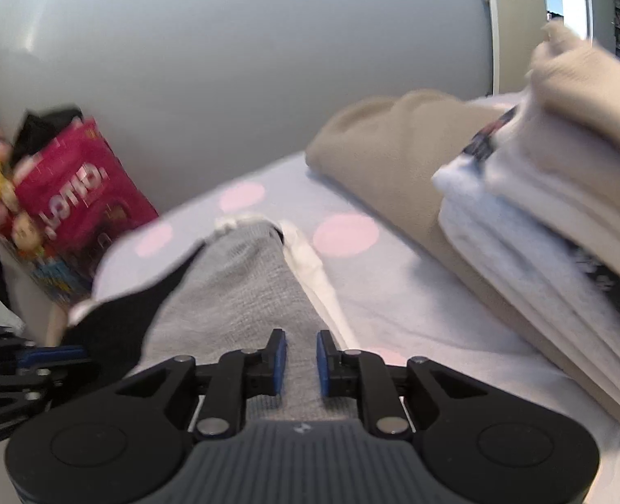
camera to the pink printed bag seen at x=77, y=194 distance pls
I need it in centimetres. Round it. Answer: 76
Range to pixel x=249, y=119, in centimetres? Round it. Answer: 112
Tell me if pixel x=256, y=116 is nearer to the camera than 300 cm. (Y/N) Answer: Y.
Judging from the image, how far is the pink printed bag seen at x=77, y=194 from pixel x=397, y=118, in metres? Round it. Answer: 0.94
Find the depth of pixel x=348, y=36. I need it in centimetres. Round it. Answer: 102
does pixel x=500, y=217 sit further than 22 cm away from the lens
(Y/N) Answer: N.
